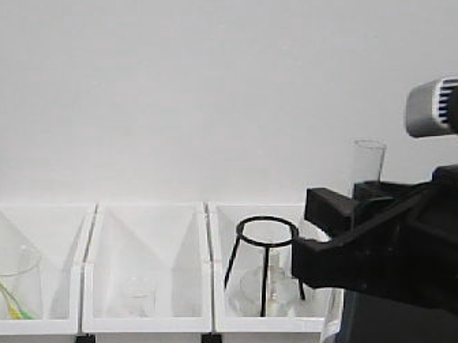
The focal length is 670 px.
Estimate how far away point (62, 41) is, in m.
0.882
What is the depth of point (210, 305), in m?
0.803
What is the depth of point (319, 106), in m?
0.922
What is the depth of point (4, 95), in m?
0.908
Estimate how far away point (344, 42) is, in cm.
89.3
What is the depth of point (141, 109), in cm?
92.2
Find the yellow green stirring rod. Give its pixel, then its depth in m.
(15, 306), 0.903 m
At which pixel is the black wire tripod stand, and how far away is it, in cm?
(241, 237), 98.0 cm
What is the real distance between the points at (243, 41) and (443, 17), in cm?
26.6
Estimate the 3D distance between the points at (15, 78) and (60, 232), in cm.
22.9
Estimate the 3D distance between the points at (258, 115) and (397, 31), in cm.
21.2
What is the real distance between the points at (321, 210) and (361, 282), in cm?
6.9
